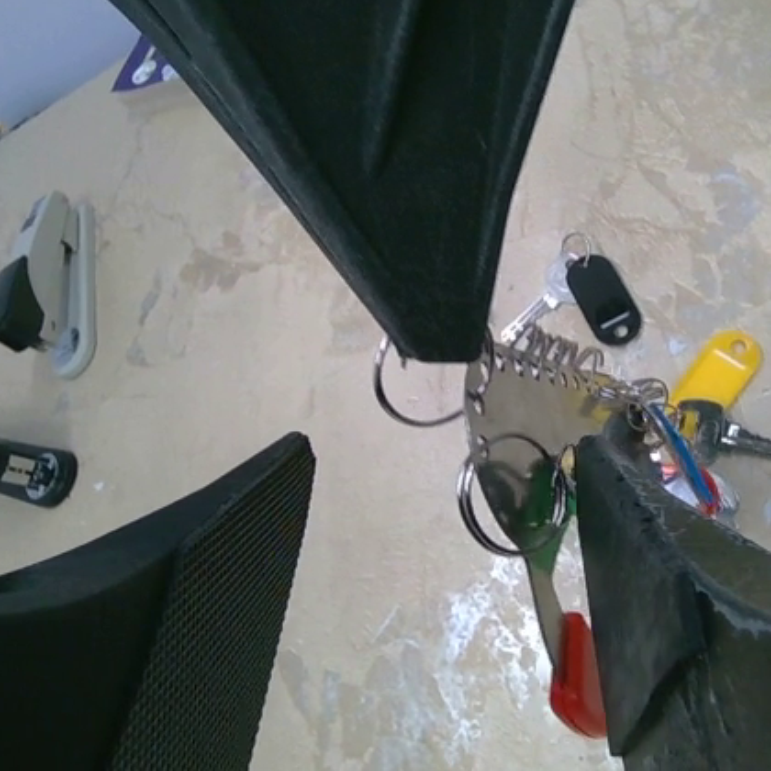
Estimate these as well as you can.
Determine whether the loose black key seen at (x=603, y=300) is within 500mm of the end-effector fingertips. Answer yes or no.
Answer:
Yes.
